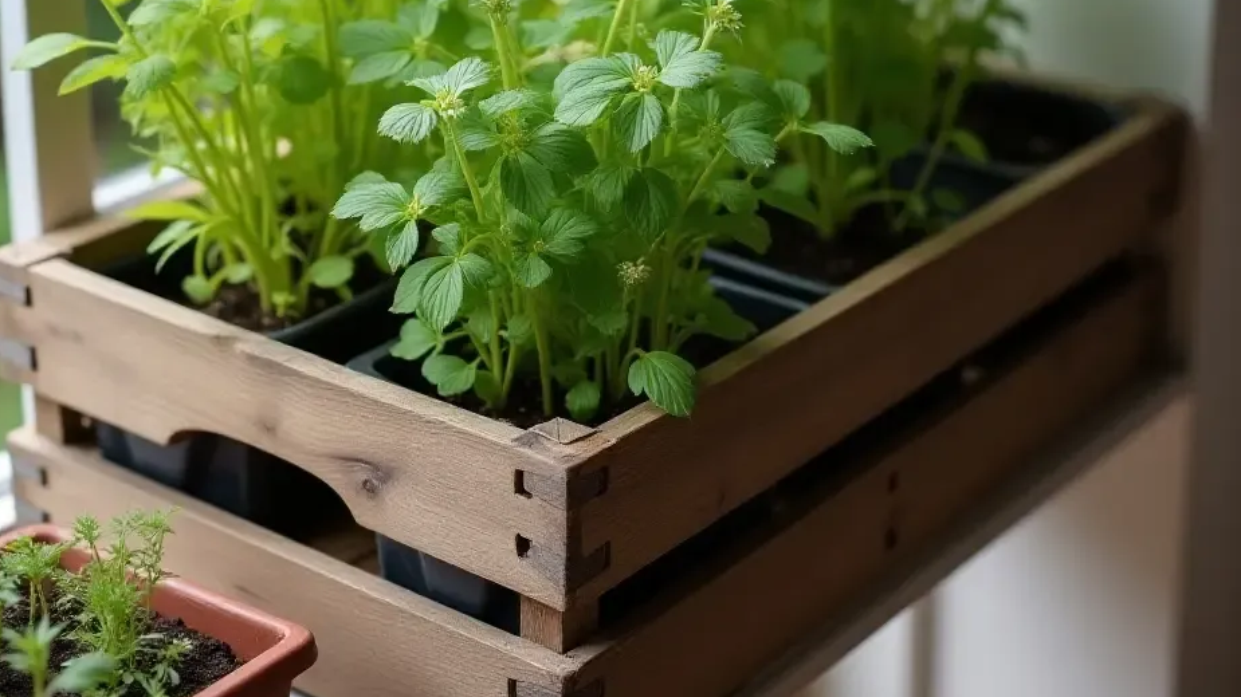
To fit around the wooden slat at 872,342, the fingers should spread 4.8 cm.
To fit around the black plastic nursery pot at 460,578, the fingers should spread 12.1 cm.
As the crow flies, the potted herb at 258,18 to the black plastic nursery pot at 460,578 is 24.5 cm.
The longest side of the black plastic nursery pot at 460,578 is approximately 17.7 cm.
From where the picture was taken, the black plastic nursery pot at 460,578 is about 109.6 cm away.
